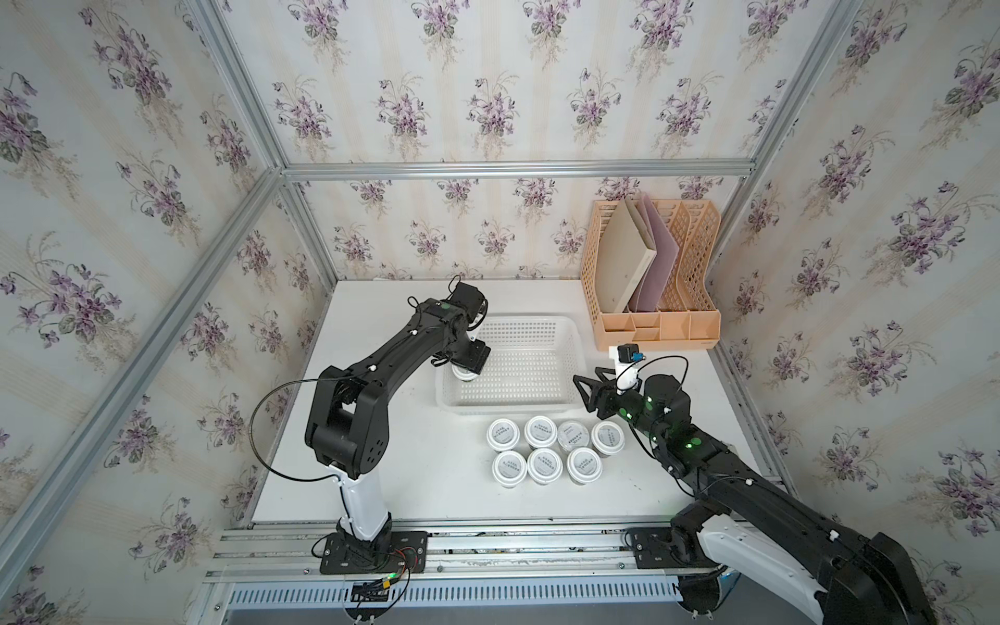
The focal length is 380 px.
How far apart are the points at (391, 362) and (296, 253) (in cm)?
71.9
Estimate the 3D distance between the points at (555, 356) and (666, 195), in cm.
54.6
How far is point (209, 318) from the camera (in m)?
0.754
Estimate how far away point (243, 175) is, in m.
0.849
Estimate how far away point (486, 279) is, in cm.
126.4
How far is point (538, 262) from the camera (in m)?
1.228
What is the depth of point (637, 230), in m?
0.921
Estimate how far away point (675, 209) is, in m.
1.072
